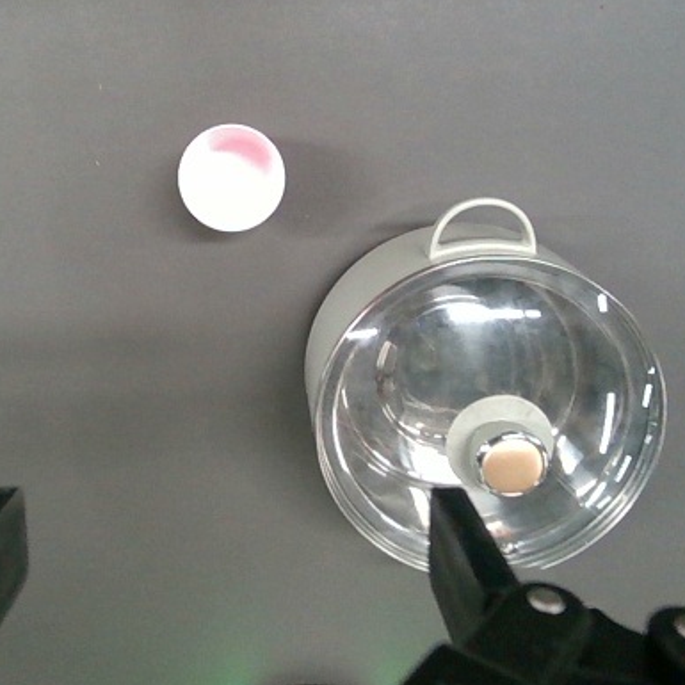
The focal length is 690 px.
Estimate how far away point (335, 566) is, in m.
0.651
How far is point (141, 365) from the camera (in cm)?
61.5
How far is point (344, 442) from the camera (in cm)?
49.9
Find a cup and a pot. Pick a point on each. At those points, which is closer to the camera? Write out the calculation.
Cup: at (232, 177), depth ≈ 53.7 cm
Pot: at (486, 417), depth ≈ 43.4 cm
Comparison: 43.4 < 53.7
Closer to the camera: pot
